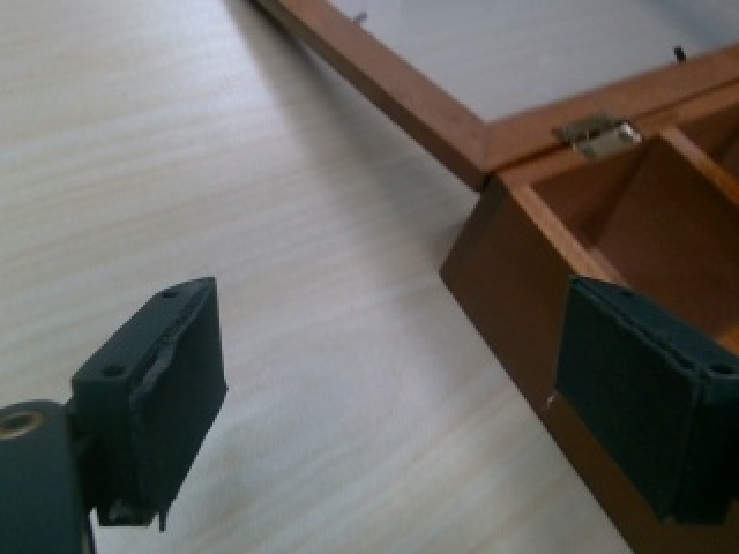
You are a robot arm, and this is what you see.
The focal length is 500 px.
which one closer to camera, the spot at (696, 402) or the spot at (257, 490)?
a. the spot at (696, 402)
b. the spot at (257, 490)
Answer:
a
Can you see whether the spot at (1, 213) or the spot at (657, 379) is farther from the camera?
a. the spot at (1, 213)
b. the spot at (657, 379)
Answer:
a
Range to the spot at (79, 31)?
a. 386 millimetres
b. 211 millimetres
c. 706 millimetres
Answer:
b
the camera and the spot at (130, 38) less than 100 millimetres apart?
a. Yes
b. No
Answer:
b
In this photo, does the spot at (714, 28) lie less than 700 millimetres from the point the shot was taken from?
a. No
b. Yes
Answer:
b
